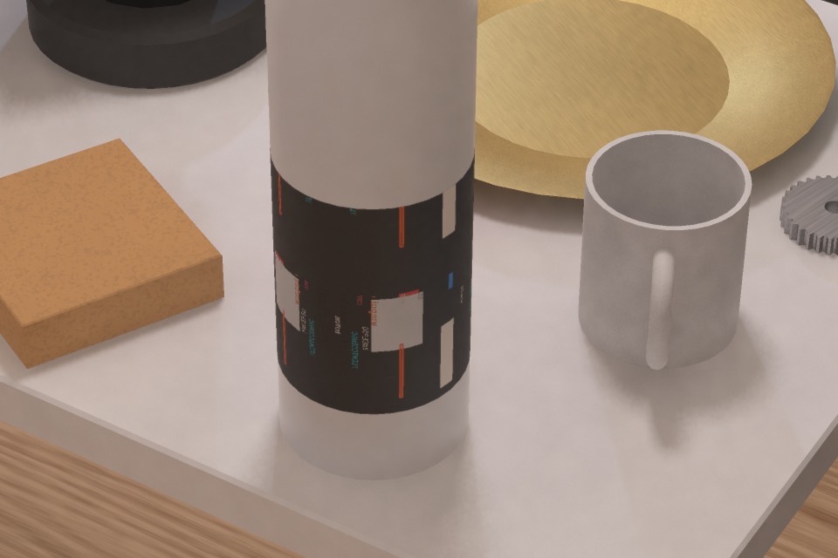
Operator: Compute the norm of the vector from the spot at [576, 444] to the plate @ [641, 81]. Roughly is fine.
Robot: Around 0.3 m.
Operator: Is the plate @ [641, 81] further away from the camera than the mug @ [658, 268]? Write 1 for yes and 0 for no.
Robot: 1
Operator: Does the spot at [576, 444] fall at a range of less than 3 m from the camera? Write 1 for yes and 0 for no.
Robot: 1
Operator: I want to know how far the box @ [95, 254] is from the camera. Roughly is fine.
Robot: Around 1.4 m.
